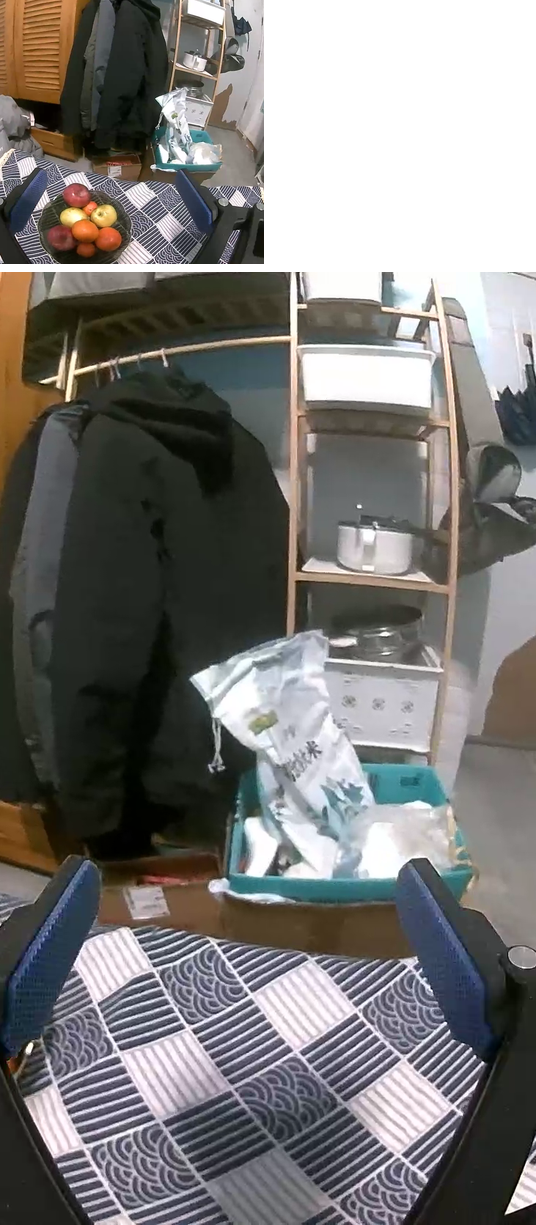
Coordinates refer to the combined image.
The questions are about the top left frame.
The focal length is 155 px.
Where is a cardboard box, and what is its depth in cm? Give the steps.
Position in the image: (116, 167)
Endpoints: (92, 167), (141, 167)
Size in pixels = 141 - 92 = 49 px
Actual size ~ 27.9 cm
Depth = focal length * actual size / size in pixels = 155 * 27.9 / 49 = 88.3 cm
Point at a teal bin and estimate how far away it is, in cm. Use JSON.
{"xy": [185, 153], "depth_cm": 68.4}
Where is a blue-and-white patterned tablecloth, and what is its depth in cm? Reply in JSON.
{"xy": [164, 229], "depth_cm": 34.8}
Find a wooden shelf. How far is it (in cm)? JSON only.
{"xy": [203, 23], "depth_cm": 65.9}
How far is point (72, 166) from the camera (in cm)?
100.4
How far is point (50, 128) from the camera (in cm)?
98.9
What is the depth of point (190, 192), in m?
0.082
